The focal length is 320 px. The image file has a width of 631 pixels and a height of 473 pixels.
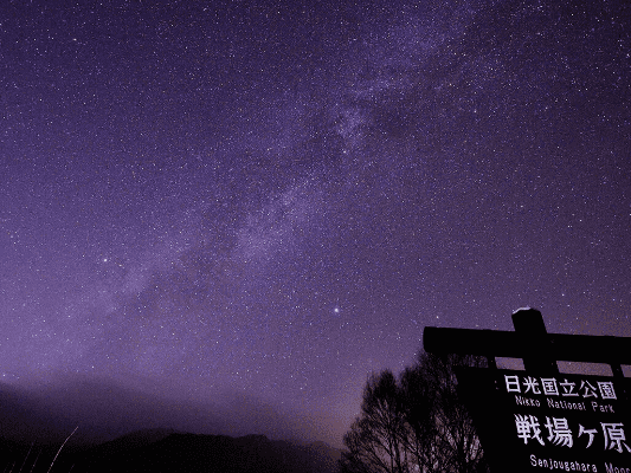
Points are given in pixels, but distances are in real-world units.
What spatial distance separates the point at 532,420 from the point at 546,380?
51cm

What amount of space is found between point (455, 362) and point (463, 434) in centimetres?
256

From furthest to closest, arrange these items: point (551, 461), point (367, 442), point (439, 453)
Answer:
point (367, 442), point (439, 453), point (551, 461)

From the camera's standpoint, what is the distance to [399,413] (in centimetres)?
1446

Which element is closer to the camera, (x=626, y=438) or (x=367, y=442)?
(x=626, y=438)

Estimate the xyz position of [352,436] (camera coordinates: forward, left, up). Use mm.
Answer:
(16141, -1880, -10273)

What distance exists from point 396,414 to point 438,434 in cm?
217

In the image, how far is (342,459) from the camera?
16.5 metres

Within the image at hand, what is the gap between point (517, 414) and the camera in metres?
3.75

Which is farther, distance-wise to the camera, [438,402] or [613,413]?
[438,402]

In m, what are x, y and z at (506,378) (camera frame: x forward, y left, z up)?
(3.93, -2.33, -1.75)

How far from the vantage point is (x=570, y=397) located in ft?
12.6

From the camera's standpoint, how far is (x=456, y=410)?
1257 cm

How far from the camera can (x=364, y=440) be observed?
15.2 metres

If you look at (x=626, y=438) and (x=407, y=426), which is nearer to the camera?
(x=626, y=438)

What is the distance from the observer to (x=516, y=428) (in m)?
3.71

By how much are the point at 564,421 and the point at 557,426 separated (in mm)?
116

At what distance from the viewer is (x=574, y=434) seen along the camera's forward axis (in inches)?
146

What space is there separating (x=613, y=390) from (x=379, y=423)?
1310cm

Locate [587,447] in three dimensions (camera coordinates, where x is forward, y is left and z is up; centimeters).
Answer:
(362, -305, -237)

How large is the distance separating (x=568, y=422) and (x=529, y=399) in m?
0.45

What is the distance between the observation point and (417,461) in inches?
510

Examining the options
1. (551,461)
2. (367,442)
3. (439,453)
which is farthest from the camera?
(367,442)
